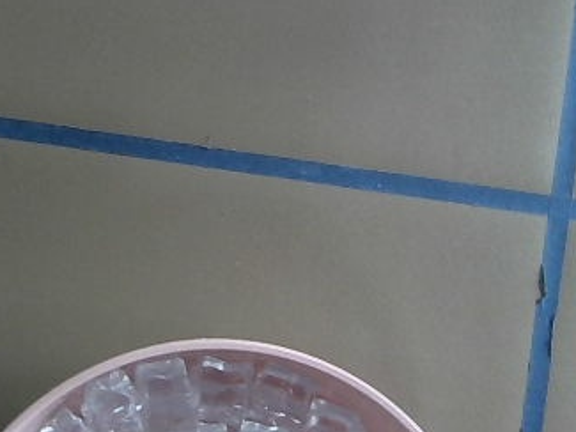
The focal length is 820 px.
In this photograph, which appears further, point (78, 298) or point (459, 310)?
point (459, 310)

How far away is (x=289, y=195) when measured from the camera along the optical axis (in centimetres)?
39.6

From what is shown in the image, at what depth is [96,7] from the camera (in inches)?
14.97

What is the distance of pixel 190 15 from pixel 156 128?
0.188 feet

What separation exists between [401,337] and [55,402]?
176 mm

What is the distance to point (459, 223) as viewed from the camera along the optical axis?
40.8cm

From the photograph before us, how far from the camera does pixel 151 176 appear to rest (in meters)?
0.39

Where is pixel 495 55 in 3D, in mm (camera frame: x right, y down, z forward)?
(100, -78, 409)

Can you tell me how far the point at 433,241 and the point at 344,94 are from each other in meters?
0.08

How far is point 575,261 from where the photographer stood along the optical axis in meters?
0.42

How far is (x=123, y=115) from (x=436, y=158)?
0.499 feet

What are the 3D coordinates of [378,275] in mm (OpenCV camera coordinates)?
(42, 28, 403)

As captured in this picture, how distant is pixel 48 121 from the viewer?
0.38 meters

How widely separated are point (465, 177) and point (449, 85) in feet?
0.15

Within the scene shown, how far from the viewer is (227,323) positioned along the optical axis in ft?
1.29

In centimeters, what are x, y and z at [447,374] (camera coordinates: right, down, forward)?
(7.5, 7.5, 40.9)

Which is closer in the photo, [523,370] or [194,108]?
[194,108]

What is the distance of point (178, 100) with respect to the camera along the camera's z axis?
15.23 inches

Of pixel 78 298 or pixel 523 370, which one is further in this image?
pixel 523 370

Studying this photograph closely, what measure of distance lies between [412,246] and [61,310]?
0.17 metres

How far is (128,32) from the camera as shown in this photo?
38.3cm
